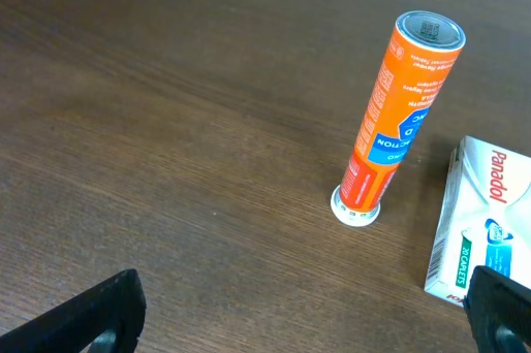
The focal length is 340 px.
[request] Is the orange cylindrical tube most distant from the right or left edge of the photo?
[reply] Left
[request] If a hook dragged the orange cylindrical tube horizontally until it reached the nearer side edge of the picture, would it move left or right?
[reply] Right
